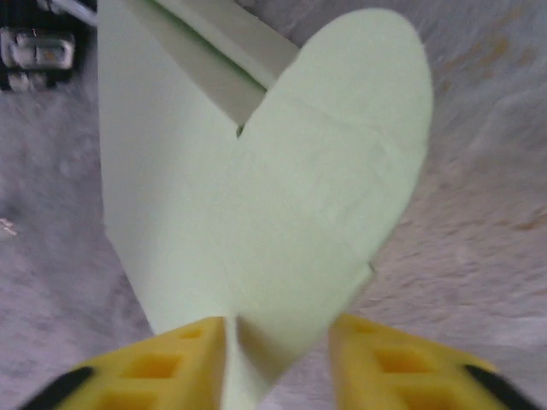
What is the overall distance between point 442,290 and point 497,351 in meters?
0.026

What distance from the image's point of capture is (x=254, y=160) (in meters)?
0.081

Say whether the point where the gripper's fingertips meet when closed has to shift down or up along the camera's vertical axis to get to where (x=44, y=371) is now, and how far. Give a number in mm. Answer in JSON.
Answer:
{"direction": "down", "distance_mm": 279}

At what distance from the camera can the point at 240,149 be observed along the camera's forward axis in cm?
8.4

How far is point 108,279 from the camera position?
0.391 m

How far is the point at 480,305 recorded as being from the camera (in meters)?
0.112

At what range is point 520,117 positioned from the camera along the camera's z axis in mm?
89

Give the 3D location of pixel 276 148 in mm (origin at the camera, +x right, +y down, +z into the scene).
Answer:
(0, -13, 76)

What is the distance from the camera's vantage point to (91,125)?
27.9cm

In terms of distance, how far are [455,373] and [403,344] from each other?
12 millimetres

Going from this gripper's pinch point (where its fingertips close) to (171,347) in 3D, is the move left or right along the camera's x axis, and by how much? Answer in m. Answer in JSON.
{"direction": "left", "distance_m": 0.024}

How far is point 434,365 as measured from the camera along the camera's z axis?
64mm

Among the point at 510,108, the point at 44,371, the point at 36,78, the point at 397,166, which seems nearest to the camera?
the point at 397,166

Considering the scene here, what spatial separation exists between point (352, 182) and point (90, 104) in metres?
0.273

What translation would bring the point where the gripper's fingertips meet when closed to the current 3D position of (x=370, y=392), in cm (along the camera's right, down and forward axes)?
(1.6, -0.3, -3.5)

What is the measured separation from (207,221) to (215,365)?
4.2cm

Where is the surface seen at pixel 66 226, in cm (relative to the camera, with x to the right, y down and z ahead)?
(-27.7, 2.8, 44.0)

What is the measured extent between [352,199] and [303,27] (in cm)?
8.9

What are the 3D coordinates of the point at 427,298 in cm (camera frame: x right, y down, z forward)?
(5.8, 3.5, 12.5)

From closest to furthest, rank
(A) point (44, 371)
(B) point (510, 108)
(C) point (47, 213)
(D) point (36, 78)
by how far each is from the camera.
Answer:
(B) point (510, 108), (D) point (36, 78), (C) point (47, 213), (A) point (44, 371)

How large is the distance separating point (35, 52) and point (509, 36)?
0.829 feet

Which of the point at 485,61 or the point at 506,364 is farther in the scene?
the point at 506,364

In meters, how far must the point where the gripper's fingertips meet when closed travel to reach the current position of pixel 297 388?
0.134

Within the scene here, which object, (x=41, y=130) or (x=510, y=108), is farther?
(x=41, y=130)

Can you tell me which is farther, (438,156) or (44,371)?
(44,371)

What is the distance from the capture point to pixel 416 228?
0.390ft

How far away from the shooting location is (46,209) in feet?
1.584
